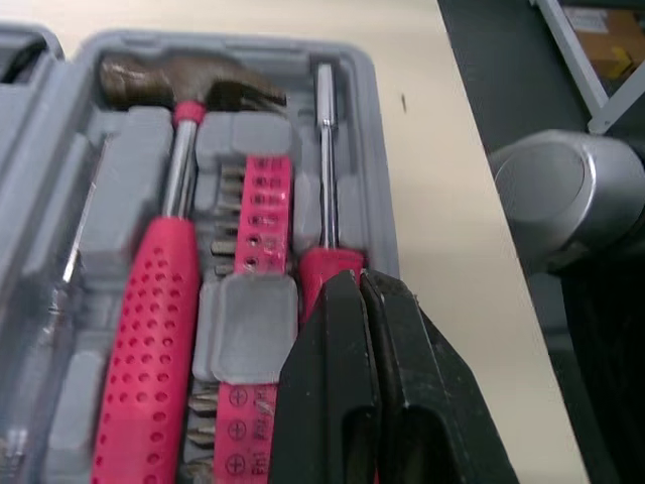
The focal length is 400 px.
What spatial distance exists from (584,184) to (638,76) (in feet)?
3.654

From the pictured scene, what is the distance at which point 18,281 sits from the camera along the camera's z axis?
0.111 m

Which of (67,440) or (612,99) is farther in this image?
(612,99)

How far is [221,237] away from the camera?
0.426ft

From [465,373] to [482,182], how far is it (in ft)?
0.409

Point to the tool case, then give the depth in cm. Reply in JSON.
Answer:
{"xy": [369, 91], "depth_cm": 15.4}

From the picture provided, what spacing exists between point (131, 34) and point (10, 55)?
0.166 ft

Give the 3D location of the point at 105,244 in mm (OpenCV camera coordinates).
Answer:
(-66, -1, 119)

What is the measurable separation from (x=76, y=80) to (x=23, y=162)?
4.0 cm

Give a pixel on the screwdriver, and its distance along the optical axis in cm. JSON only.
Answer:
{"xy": [325, 152], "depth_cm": 14.6}

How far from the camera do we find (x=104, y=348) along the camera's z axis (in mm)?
112

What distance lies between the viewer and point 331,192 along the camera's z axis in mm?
136

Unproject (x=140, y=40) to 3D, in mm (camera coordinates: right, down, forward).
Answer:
(-74, -84, 158)

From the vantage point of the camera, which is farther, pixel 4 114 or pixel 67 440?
pixel 4 114

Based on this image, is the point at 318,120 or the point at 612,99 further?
the point at 612,99

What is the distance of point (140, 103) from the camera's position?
0.512 feet

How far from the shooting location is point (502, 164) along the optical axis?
271mm

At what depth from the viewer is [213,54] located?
16.3cm

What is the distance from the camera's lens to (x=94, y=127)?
0.480 ft
